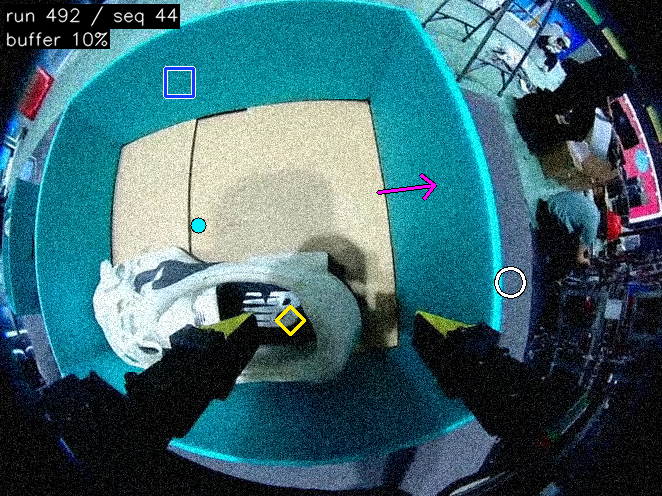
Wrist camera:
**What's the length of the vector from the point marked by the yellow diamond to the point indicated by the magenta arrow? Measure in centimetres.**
14

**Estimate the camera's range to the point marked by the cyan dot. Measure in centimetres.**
20

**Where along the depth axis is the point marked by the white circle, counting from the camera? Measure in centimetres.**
25

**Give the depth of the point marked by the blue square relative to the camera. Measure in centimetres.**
13

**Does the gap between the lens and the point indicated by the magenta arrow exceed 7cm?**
yes

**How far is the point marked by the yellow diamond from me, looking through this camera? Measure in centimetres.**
16

